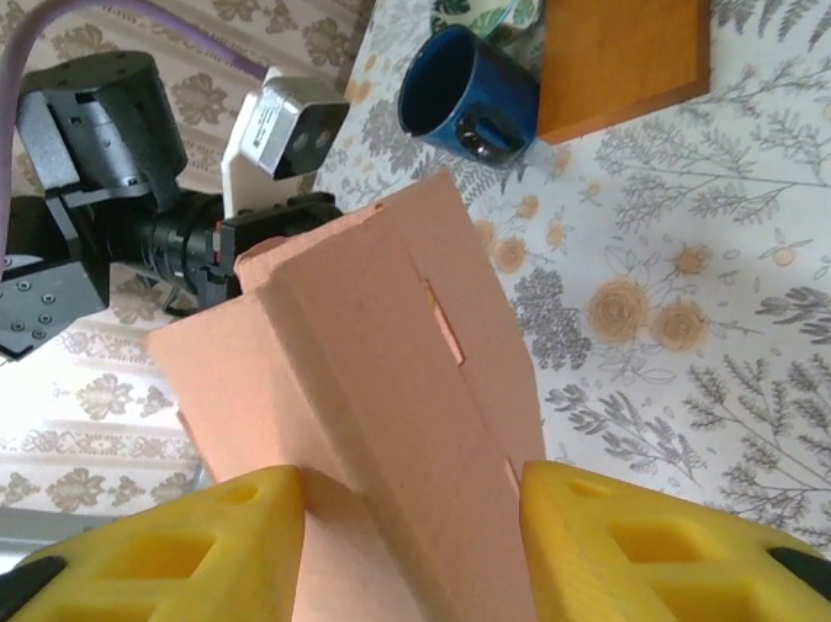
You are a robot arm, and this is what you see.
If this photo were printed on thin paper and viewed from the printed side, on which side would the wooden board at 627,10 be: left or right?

right

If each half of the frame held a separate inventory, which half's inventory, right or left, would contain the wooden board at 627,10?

right

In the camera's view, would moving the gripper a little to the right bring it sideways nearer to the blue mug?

yes

